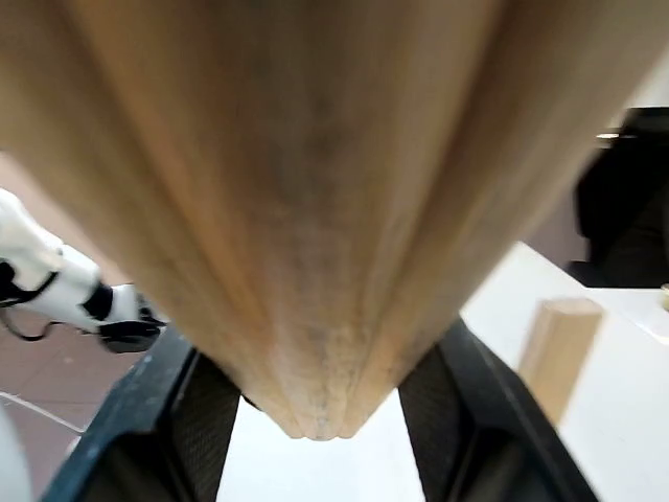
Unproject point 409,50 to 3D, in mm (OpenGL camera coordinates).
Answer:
(10, 28, -40)

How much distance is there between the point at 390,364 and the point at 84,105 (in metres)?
0.069

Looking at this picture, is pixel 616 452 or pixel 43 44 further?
pixel 616 452

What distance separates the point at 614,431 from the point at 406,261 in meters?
0.498

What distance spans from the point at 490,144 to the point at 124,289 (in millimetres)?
442

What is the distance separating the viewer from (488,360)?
0.063m

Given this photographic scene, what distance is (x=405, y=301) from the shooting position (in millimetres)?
61

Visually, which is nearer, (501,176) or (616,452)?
(501,176)

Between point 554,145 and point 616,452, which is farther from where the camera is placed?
point 616,452

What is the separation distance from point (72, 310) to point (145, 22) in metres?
0.402

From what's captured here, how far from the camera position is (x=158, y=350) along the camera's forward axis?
0.209 ft

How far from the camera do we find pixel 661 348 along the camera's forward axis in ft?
1.639

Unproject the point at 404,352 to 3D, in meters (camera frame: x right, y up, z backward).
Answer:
(0.016, -0.018, -0.067)

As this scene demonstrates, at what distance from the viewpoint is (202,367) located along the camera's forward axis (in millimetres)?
64

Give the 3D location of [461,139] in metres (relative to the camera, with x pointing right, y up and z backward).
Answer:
(0.020, 0.019, -0.047)

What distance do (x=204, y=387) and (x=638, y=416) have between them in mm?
553

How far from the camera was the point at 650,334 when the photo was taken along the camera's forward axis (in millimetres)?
531

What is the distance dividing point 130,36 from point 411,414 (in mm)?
85

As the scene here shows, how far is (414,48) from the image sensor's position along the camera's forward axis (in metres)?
0.040

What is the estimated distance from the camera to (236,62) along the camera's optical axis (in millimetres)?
41

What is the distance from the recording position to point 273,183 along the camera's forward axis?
0.161 ft
